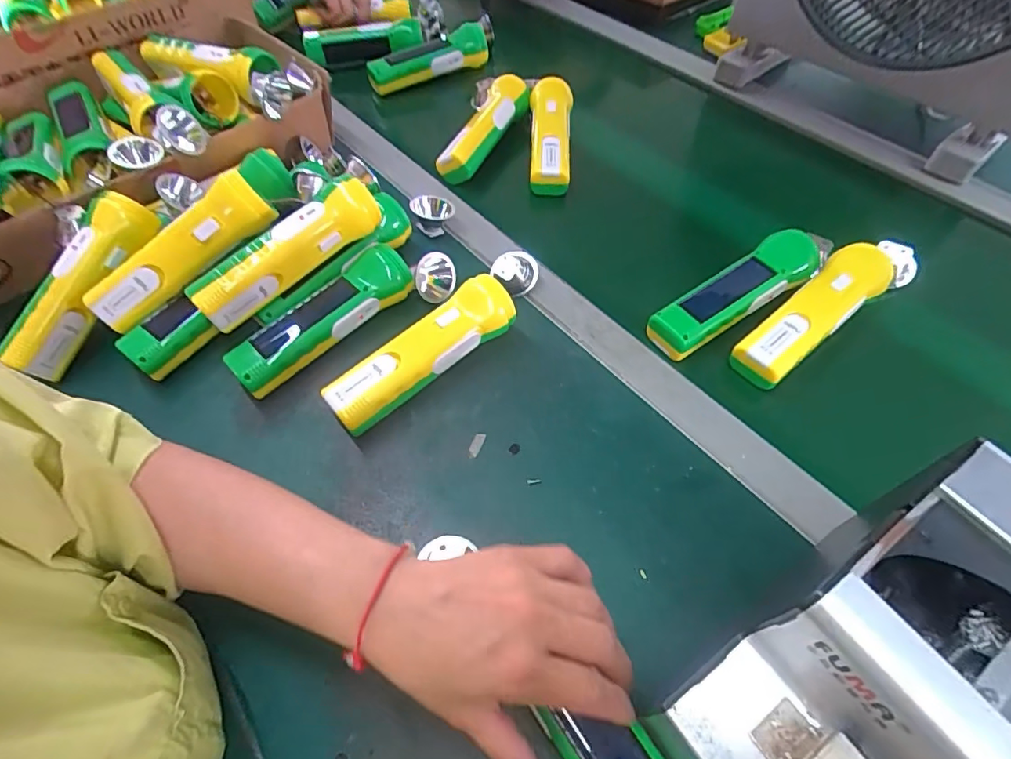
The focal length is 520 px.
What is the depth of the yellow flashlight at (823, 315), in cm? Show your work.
Endpoints: (736, 371), (902, 244)
Actual size ≈ 17.9 cm
Size in pixels = √((902 - 736)² + (371 - 244)²) = 209 px
Depth = focal length · actual size / size in pixels = 520 · 17.9 / 209 = 44.5 cm
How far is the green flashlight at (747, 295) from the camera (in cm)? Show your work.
Endpoints: (655, 346), (820, 237)
Actual size ≈ 17.4 cm
Size in pixels = √((820 - 655)² + (346 - 237)²) = 198 px
Depth = focal length · actual size / size in pixels = 520 · 17.4 / 198 = 45.7 cm
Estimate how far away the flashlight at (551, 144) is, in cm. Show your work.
Endpoints: (551, 76), (551, 197)
Actual size ≈ 13.9 cm
Size in pixels = 197 - 76 = 121 px
Depth = focal length · actual size / size in pixels = 520 · 13.9 / 121 = 59.7 cm
